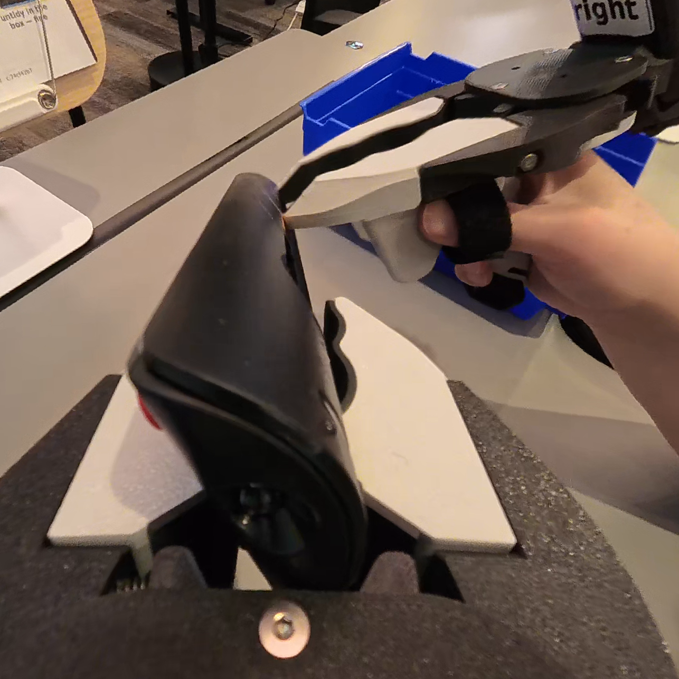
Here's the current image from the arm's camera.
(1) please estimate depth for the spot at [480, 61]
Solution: 80.9 centimeters
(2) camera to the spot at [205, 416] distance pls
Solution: 4.1 centimeters
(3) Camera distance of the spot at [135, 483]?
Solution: 6.7 centimeters
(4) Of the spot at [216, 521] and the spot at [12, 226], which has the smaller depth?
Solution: The spot at [216, 521]
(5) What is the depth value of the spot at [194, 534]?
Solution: 6.9 centimeters
